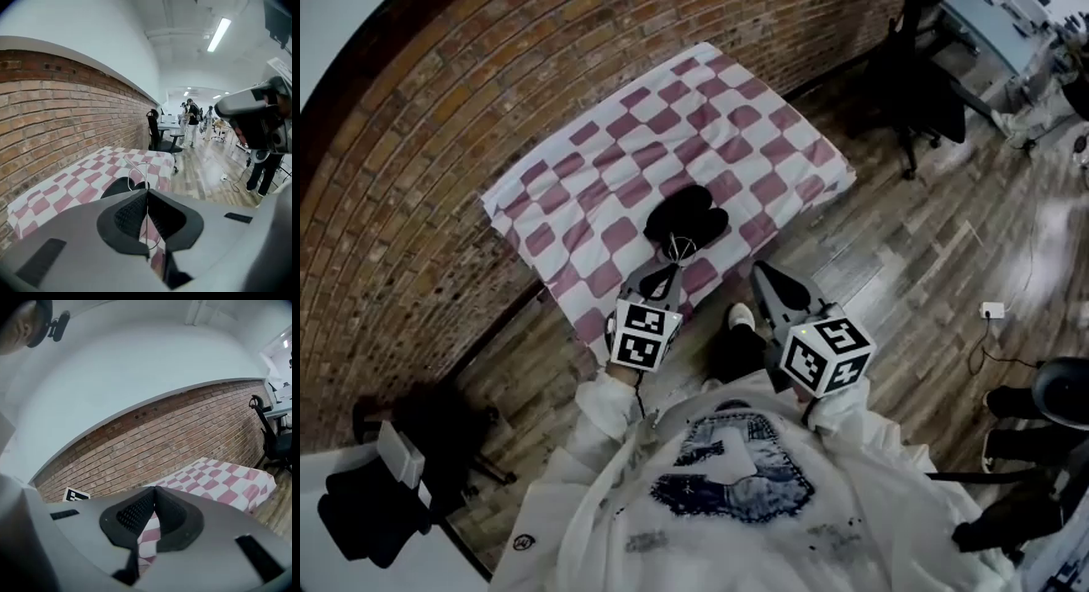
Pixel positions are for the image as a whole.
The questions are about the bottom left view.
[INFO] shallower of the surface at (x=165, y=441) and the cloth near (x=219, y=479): the cloth near (x=219, y=479)
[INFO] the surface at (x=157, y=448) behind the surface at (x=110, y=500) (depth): 0.698 m
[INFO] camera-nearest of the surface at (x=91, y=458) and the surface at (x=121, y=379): the surface at (x=121, y=379)
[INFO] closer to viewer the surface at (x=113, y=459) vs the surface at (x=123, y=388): the surface at (x=123, y=388)
